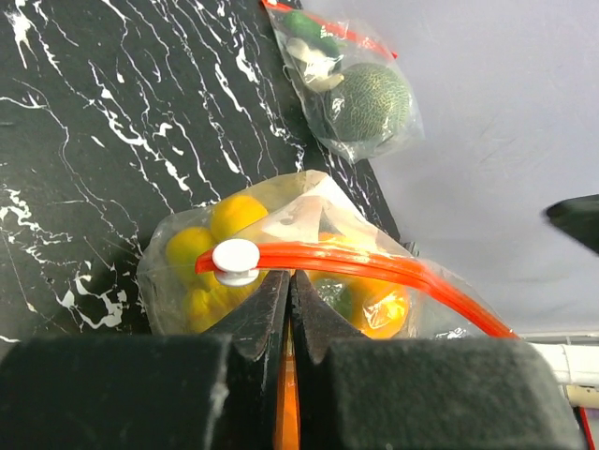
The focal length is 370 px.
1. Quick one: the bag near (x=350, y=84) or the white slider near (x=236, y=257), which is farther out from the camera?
the bag
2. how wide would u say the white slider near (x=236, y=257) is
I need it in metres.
about 0.015 m
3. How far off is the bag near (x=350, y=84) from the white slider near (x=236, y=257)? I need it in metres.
about 0.417 m
